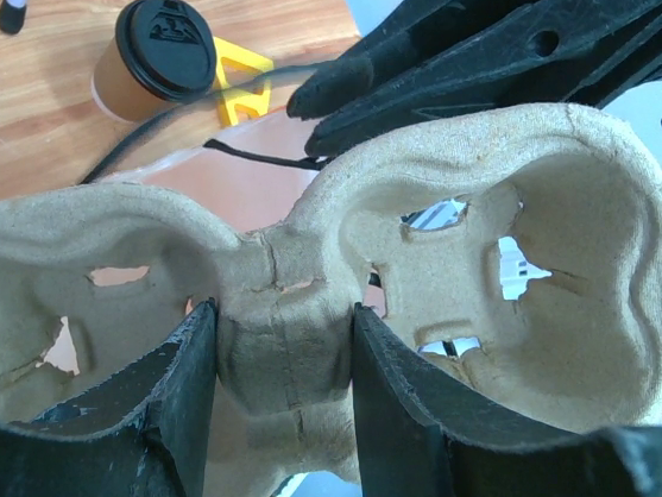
Estimate how far the grey-brown pulp cup tray near <550, 199> lies from the point at <392, 352> in the physical scene. Answer in m. Just the number.
=> 0.075
how far away is the point at <11, 171> from the point at <241, 409>
Answer in m. Just the number.
=> 0.356
Is the grey-brown pulp cup tray near <550, 199> more than 0.09 meters from where the picture was taken? Answer yes or no.
=> Yes
